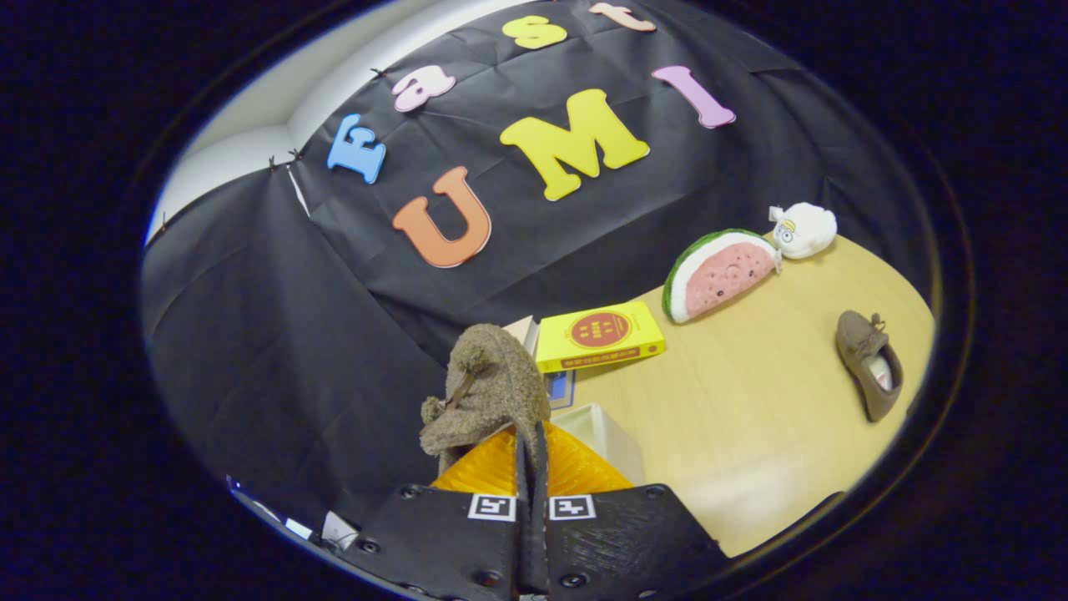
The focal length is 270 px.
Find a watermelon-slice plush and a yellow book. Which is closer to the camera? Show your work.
Watermelon-slice plush: pixel (732, 257), depth ≈ 46.8 cm
Yellow book: pixel (610, 335), depth ≈ 56.1 cm
Comparison: 46.8 < 56.1
Closer to the camera: watermelon-slice plush
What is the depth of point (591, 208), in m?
0.74
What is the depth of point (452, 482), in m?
0.08
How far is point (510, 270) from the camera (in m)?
0.87
